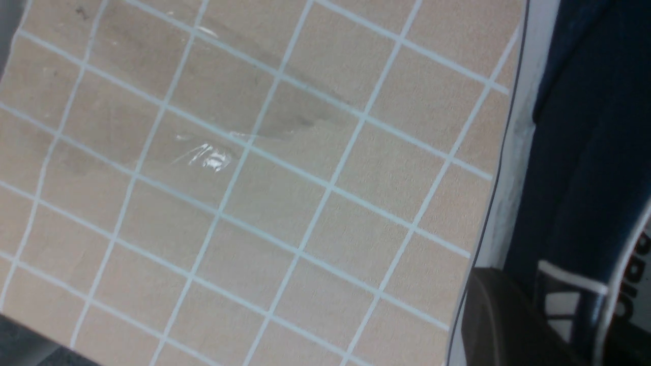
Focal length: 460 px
Prompt: Straight-line distance, pixel 183,304 to pixel 166,35? (in cm)
Response: Straight line: 14.8 centimeters.

Prompt: Straight-line distance, pixel 269,298 to pixel 496,171? (in cm)
Response: Straight line: 13.9 centimeters.

Prompt: Straight-line distance, pixel 143,236 to pixel 317,148? (in cm)
Response: Straight line: 11.1 centimeters.

Prompt: Does pixel 166,35 sit beyond the 40 centimeters mark from the camera?
Response: No

Prompt: how far away is pixel 496,171 from the camera in this shot
(in cm)
Response: 23.2 centimeters, roughly.

Prompt: is pixel 63,303 closer than 10 centimeters to the camera
Response: No

Prompt: depth of pixel 317,148
(in cm)
Response: That's 24.1 centimeters.

Prompt: How far away does pixel 183,304 sit from the point where this was shot? (in cm)
Response: It's 26.4 centimeters away.

